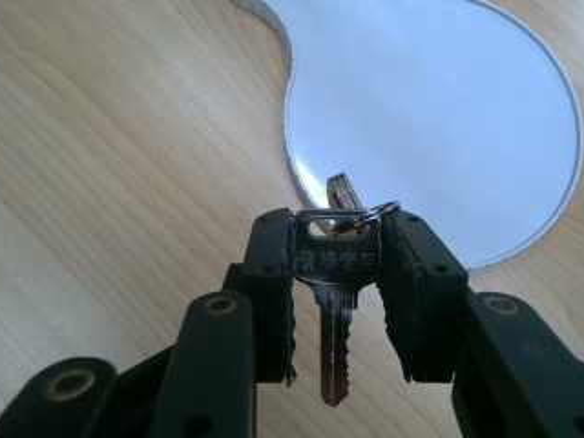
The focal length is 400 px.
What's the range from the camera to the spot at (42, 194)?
Estimated at 22.8 centimetres.
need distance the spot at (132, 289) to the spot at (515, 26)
Around 27.0 centimetres, point to point.
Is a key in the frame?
Yes
